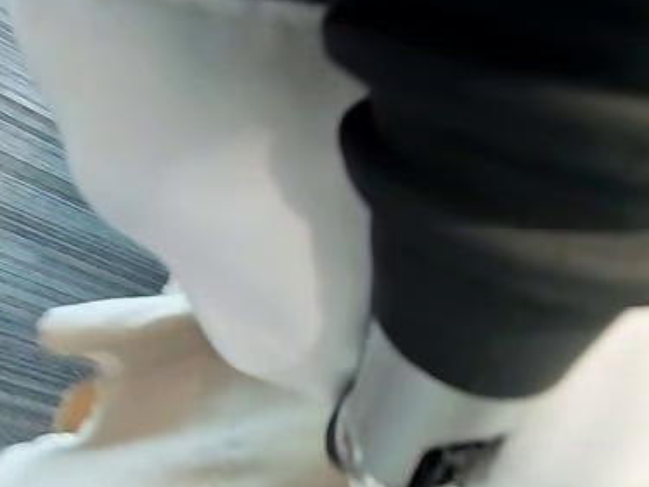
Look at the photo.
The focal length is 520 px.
So how far away from us is the spot at (308, 288) in this picture (inches)? Somewhere near 4.1 inches.
Tell me the distance between the white fabric located at (205, 168) and the spot at (414, 449). I need it in inches. It comes to 2.6 inches.
Tell me how far into the scene the white fabric located at (205, 168) sits, measured from the camera. I need it in inches. Roughly 3.6 inches from the viewpoint.
i need the depth for the spot at (449, 335)
I need it in inches. Its depth is about 3.3 inches.
Find the distance between the spot at (469, 402) and the camera. I need it in inches. Close to 3.7 inches.
Which one's nearer, the spot at (341, 404) or the spot at (321, 136)? The spot at (321, 136) is closer to the camera.
What distance separates the spot at (449, 335) from the spot at (341, 404) (inches)? Best guess: 1.6 inches.
What is the Euclidean distance between the spot at (308, 288) and the spot at (469, 402) (inches)? Somewhere around 1.4 inches.
